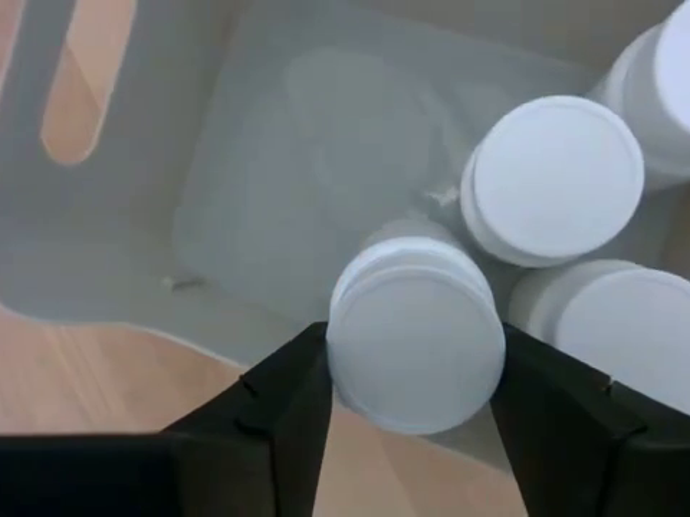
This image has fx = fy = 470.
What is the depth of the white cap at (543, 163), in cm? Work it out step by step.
Actual size ≈ 3.5 cm
Edges: (521, 105), (580, 255)
Apparent size = √((580 − 521)² + (255 − 105)²) = 161 px
Distance from the camera = focal length × actual size / apparent size = 470 × 3.5 / 161 = 10.2 cm
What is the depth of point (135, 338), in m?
0.200
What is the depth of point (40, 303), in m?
0.123
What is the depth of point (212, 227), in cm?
19.3
